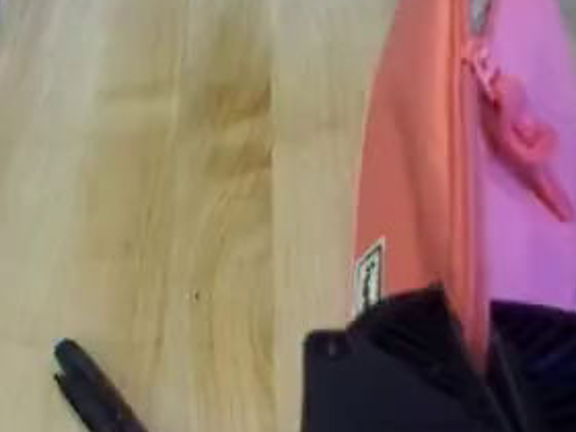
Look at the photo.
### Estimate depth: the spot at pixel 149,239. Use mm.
~332 mm

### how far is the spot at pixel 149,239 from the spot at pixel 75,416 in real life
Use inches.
~3.3 in

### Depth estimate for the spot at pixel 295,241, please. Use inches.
~12.6 in

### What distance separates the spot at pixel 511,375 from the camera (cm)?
~14.9 cm

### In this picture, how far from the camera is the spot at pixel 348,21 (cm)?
~39.1 cm

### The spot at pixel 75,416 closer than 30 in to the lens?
yes

